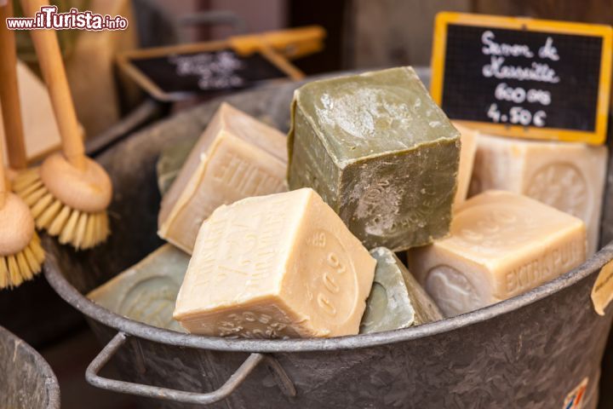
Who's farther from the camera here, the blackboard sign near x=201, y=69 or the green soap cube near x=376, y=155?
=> blackboard sign
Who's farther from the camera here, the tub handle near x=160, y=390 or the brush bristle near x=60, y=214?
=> brush bristle
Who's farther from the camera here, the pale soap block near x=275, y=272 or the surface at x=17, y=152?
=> surface at x=17, y=152
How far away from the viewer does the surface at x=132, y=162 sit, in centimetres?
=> 91.2
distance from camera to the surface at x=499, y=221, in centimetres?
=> 81.0
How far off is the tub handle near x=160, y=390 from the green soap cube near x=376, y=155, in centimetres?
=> 19.2
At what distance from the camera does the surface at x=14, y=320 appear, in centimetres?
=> 89.0
